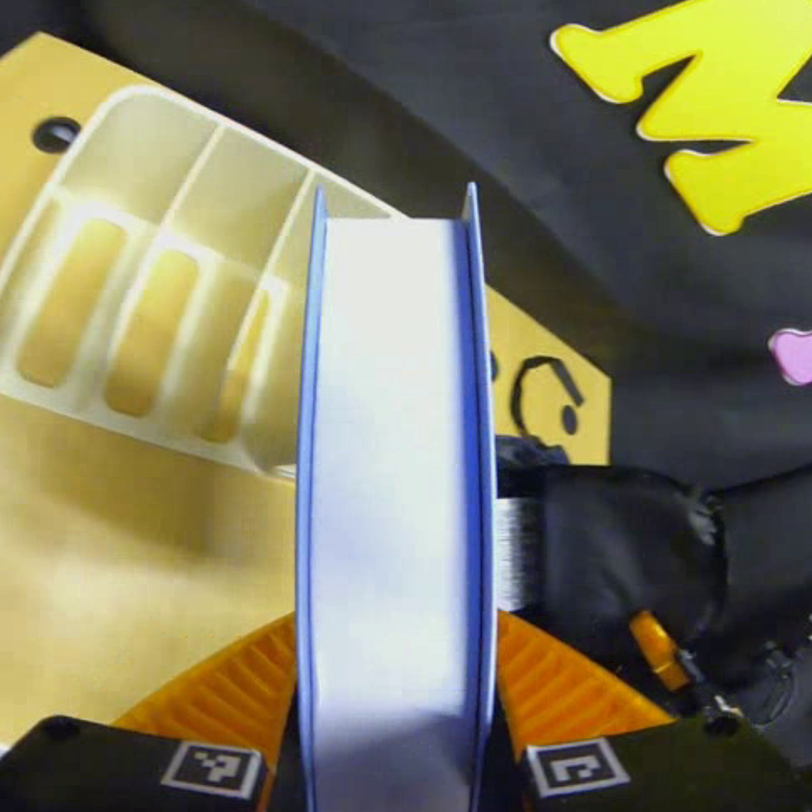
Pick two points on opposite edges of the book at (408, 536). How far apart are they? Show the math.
Actual size ≈ 4.4 cm
Opposite edges: (297, 536), (493, 536)
Apparent size = 493 - 297 = 196 px
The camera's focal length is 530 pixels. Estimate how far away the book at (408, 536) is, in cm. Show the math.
Distance from the camera = focal length · actual size / apparent size = 530 · 4.4 / 196 = 11.9 cm
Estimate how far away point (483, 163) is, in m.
0.520
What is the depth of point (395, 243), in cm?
14.1
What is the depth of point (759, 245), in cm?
50.9
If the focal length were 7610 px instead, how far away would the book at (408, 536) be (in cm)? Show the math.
Distance from the camera = focal length · actual size / apparent size = 7610 · 4.4 / 196 = 170.8 cm
